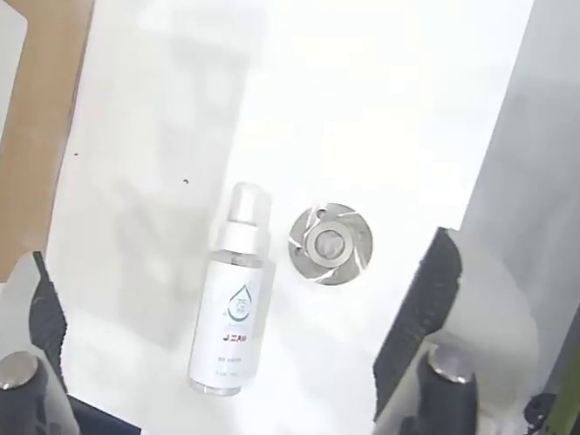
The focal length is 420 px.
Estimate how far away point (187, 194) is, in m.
0.318
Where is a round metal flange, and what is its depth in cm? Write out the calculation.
Location: (330, 240)
Edge pixels: (289, 244), (371, 244)
Size in the image = 371 - 289 = 82 px
Real size ≈ 5.7 cm
Distance from the camera = focal length × real size / size in the image = 420 × 5.7 / 82 = 29.2 cm
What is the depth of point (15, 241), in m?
0.313
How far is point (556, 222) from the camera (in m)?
0.786
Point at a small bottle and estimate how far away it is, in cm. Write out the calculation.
Location: (234, 278)
Edge pixels: (214, 394), (251, 184)
Size in the image = √((251 - 214)² + (394 - 184)²) = 213 px
Real size ≈ 14.3 cm
Distance from the camera = focal length × real size / size in the image = 420 × 14.3 / 213 = 28.2 cm
